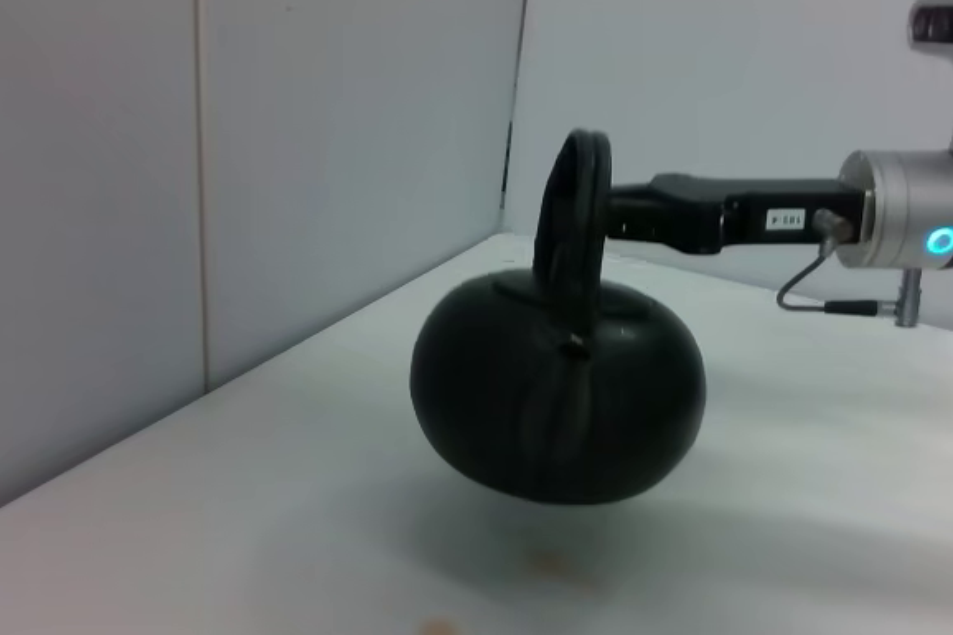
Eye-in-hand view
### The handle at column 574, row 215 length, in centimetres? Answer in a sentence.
A ruler laid along the handle at column 574, row 215 would read about 7.3 centimetres.

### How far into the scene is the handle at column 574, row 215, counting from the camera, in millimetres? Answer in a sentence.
The estimated depth of the handle at column 574, row 215 from the camera is 377 millimetres.

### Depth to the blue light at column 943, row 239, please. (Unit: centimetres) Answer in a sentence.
The z-distance from the camera to the blue light at column 943, row 239 is 43.5 centimetres.

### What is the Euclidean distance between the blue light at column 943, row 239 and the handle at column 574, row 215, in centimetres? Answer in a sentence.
The direct distance between the blue light at column 943, row 239 and the handle at column 574, row 215 works out to 17.4 centimetres.

